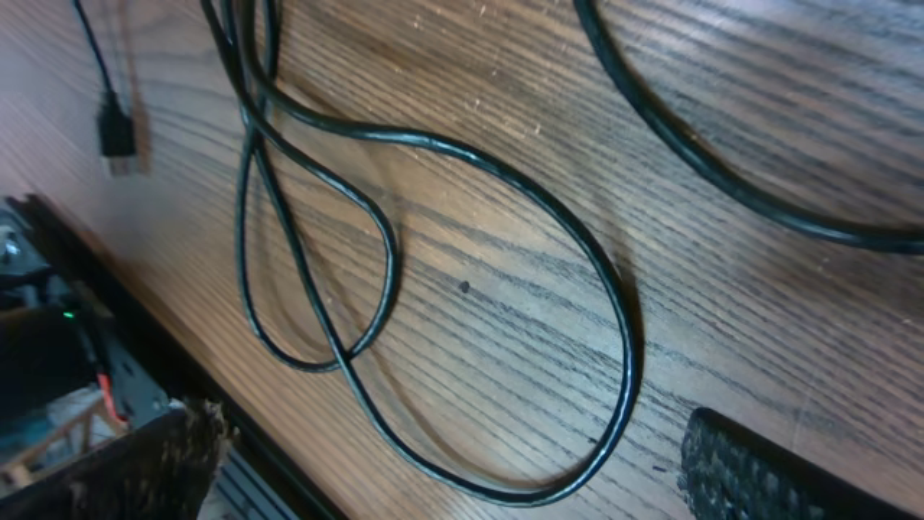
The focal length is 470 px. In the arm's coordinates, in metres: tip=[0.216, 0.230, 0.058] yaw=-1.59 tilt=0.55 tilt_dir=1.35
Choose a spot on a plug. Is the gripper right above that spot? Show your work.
Plug: at (113, 123)
Spot straight below the gripper: (568, 307)
Offset right in the image ≈ -0.269 m
Offset up in the image ≈ 0.052 m
Image right, in the arm's axes = (cos(yaw), sin(yaw)) = (cos(-1.59), sin(-1.59)) = (-0.019, -1.000)
Image up, in the arm's axes = (-sin(yaw), cos(yaw)) = (1.000, -0.019)
Move = offset right * image right + offset up * image up = -0.269 * (-0.019, -1.000) + 0.052 * (1.000, -0.019) = (0.057, 0.268) m
Target = tip + move = (0.216, 0.230) + (0.057, 0.268) = (0.273, 0.498) m
Distance to move = sqrt(0.057^2 + 0.268^2) = 0.274 m
Lined up (within 0.02 m)? 0.274 >= 0.02, so no
